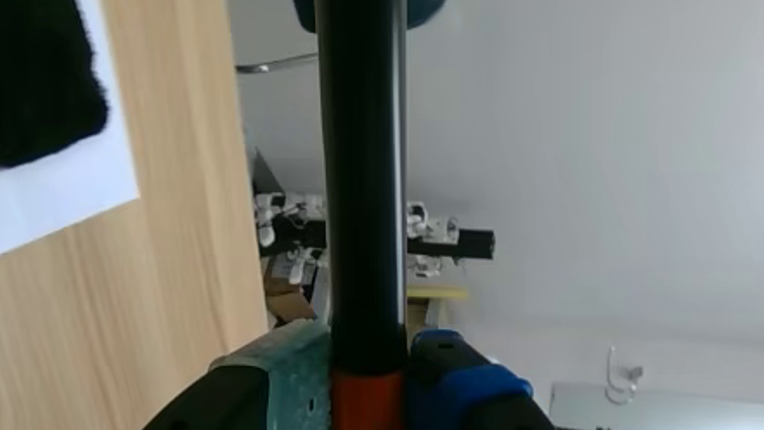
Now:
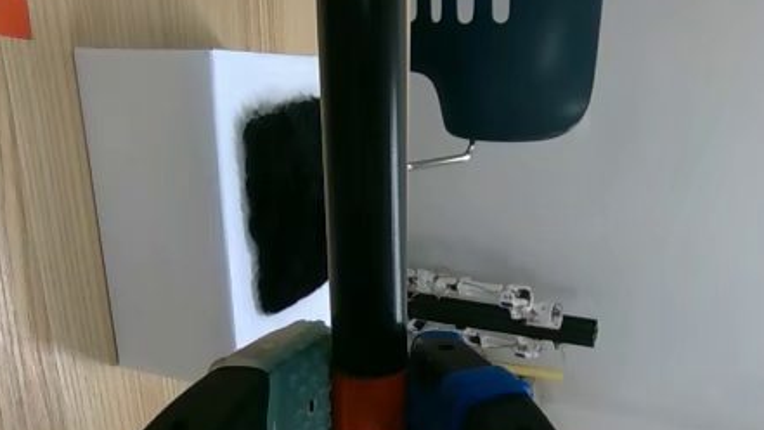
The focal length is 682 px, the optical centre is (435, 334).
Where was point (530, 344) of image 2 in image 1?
[430, 262]
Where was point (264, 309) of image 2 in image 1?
out of view
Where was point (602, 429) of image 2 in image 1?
[510, 340]
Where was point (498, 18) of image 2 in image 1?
out of view
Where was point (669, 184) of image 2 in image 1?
[551, 82]
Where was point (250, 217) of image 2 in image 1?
out of view
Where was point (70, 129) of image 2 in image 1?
out of view
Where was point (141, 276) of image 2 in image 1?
out of view
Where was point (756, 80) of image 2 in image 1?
out of view
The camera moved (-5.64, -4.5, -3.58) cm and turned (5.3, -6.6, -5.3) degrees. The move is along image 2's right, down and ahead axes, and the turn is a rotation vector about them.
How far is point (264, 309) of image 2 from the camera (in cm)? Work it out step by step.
Same point in image 1: out of view, so can't triangulate
Depth by eye ≈ 32.6 cm
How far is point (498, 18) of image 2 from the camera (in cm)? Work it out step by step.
Same point in image 1: out of view, so can't triangulate
Depth by eye ≈ 101.9 cm
